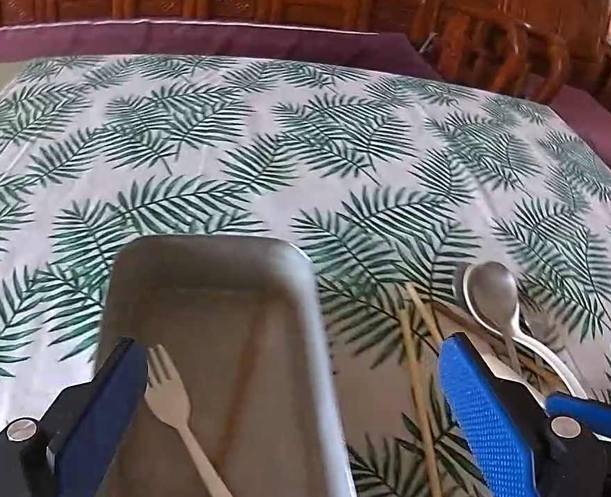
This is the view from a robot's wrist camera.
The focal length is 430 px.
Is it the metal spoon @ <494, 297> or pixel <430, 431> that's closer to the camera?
Pixel <430, 431>
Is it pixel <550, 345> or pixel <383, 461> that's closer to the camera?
Pixel <383, 461>
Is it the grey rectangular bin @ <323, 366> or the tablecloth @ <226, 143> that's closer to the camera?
The grey rectangular bin
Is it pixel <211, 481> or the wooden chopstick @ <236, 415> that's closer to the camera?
Pixel <211, 481>
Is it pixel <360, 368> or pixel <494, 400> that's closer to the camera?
Pixel <494, 400>
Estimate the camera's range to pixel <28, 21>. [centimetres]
99.9 cm
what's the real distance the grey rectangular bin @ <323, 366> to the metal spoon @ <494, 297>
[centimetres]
17.6 cm
